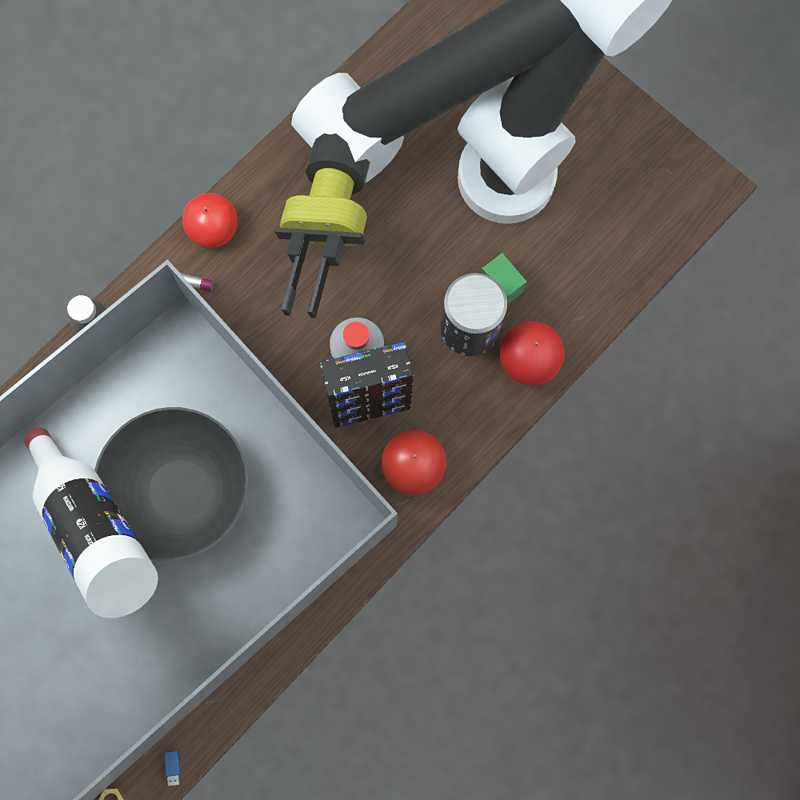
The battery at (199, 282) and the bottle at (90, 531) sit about 0.39 m from each other.
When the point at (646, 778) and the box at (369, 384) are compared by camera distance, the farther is the point at (646, 778).
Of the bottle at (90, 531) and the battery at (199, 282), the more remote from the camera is the battery.
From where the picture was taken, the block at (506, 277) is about 1.44 m away.
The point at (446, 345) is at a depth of 1.47 m.
